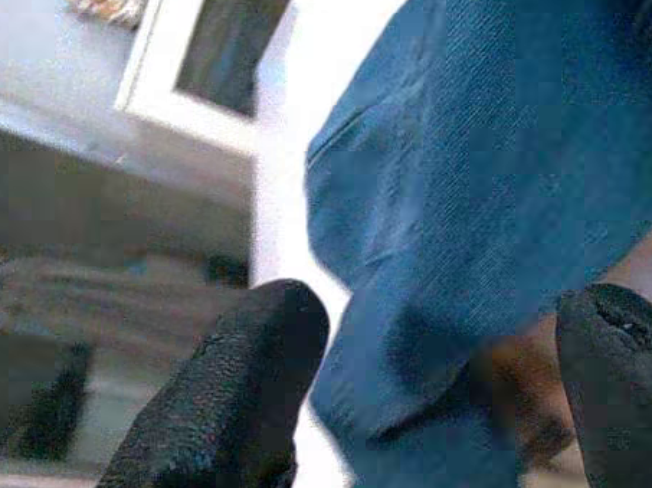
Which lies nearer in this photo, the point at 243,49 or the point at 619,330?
the point at 619,330

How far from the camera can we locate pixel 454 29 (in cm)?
10.6

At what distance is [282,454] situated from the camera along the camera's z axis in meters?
0.08

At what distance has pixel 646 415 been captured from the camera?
6.6 cm

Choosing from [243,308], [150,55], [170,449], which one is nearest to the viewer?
[170,449]

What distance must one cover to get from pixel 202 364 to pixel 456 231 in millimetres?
61

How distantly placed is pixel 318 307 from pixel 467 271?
33 millimetres

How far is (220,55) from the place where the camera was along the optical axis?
1063 millimetres

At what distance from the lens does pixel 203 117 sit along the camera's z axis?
42.12 inches

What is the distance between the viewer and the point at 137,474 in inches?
2.35

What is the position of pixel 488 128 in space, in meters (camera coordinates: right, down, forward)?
(0.031, -0.022, 0.110)

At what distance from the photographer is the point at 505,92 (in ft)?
0.35

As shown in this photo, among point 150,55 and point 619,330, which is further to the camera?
point 150,55

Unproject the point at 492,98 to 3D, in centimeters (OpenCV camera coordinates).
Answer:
(3.2, -2.7, 10.8)

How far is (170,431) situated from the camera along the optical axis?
0.06 m

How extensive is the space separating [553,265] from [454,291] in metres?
0.02

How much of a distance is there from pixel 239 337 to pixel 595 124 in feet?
0.27

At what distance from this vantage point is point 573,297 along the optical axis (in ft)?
0.30

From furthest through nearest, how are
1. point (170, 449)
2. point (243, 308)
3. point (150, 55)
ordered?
point (150, 55) → point (243, 308) → point (170, 449)

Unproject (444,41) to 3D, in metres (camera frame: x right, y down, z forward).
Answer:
(0.022, -0.038, 0.108)

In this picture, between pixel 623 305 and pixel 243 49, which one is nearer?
pixel 623 305
